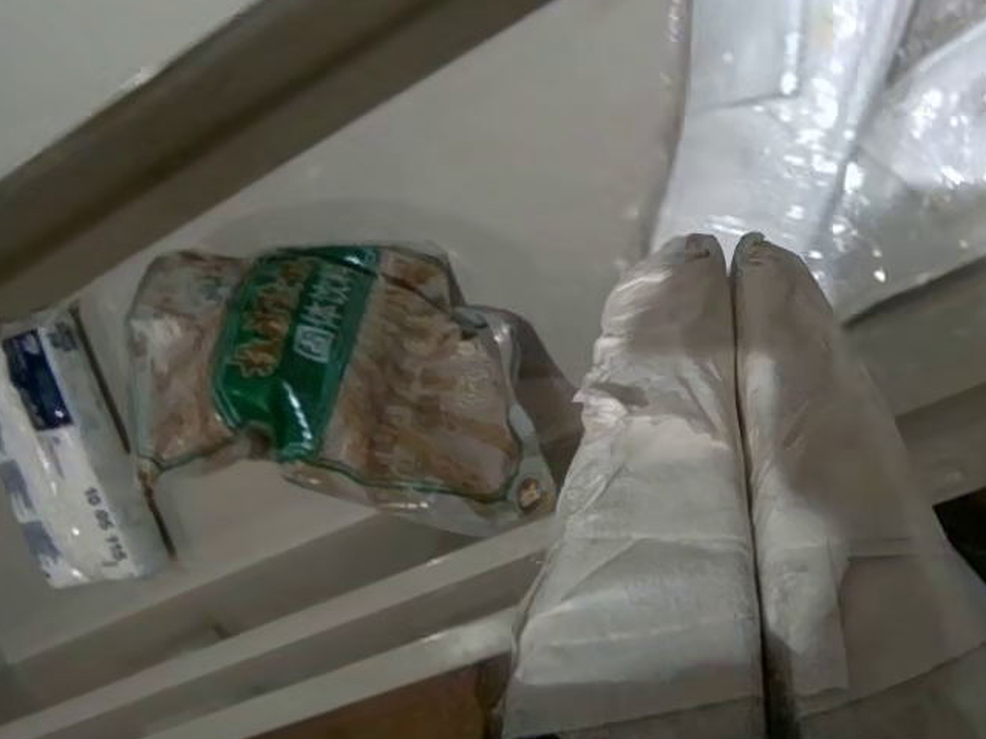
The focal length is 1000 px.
How far from the camera would you say the green label is?
(1) 56.1 centimeters
(2) 16.9 centimeters
(3) 30.8 centimeters
(4) 102.3 centimeters
1
What does the green label measure across?
(1) 3.4 centimeters
(2) 1.7 centimeters
(3) 6.9 centimeters
3
